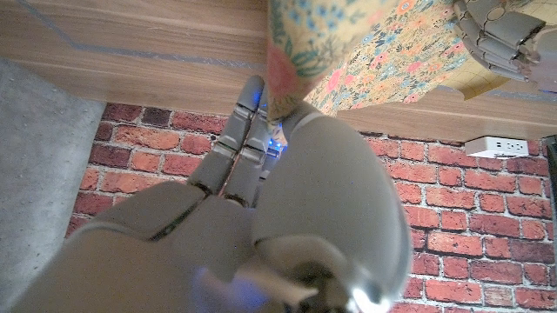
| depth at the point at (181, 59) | 39.5 cm. |
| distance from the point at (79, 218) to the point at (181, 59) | 54.0 cm. |
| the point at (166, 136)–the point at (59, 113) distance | 28.6 cm. |
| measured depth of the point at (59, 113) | 56.0 cm. |
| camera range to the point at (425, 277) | 60.4 cm. |
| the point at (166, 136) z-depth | 61.9 cm. |
